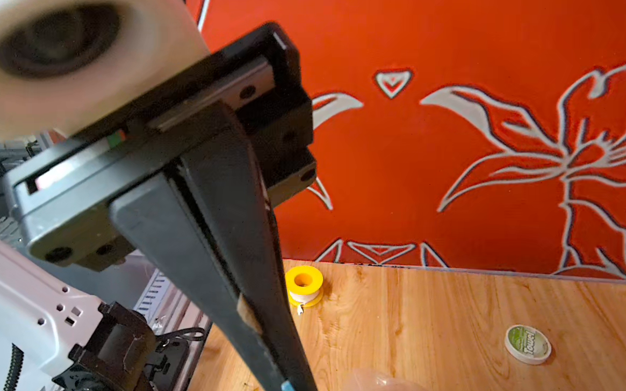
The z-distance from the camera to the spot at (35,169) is 13 centimeters.
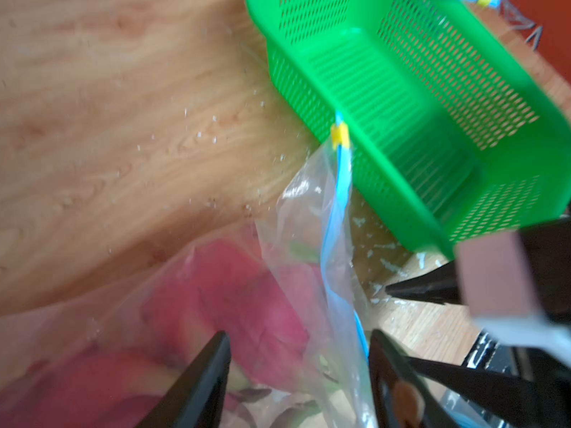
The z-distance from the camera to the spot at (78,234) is 23 centimeters.
